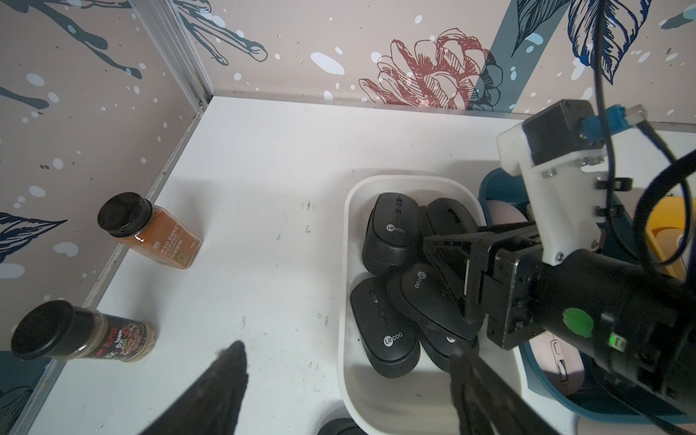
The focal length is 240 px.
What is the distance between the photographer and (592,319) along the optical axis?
0.134 m

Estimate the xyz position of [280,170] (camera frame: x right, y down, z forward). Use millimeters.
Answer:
(-108, -65, 401)

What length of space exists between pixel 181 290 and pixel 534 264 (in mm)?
369

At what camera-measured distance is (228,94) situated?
0.520 meters

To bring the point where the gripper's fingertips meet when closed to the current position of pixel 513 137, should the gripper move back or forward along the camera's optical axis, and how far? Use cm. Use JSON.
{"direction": "forward", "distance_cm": 7.2}

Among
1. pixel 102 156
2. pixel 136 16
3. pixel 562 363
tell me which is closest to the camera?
pixel 562 363

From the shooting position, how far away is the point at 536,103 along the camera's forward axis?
47.2cm

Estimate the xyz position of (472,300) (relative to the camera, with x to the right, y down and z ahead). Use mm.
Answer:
(92, 60, 179)

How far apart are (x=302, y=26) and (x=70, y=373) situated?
1.758 feet

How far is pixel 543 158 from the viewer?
0.153 m

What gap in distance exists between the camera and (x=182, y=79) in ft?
1.558

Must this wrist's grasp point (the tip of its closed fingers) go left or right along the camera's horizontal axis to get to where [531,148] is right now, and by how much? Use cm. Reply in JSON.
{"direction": "right", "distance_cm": 12.0}

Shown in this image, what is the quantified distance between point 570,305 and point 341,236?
0.244m

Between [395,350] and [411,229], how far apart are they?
4.75 inches

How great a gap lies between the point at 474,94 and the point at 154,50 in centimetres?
58.4

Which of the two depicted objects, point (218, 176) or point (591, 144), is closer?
point (591, 144)

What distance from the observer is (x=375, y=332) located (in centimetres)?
25.7

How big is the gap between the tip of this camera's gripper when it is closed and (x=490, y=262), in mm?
123

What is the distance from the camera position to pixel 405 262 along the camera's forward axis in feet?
0.898

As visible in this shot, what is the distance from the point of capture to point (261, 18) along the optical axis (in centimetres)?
41.0

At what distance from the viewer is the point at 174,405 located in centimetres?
6.5

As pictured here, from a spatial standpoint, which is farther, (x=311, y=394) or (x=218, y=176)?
(x=218, y=176)

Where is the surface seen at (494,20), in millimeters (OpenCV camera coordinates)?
(231, -281, 380)

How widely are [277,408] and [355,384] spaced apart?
0.083 metres

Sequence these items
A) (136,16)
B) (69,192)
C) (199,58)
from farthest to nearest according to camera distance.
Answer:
(199,58) → (136,16) → (69,192)

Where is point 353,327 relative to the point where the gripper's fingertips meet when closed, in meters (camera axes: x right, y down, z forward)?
(0.009, 0.076, 0.190)

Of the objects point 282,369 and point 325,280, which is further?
point 325,280
